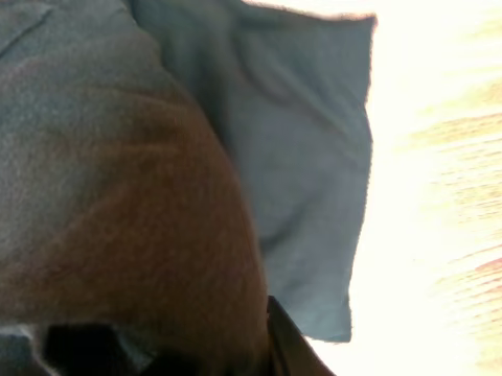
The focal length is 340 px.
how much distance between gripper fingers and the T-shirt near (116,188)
7.2cm.
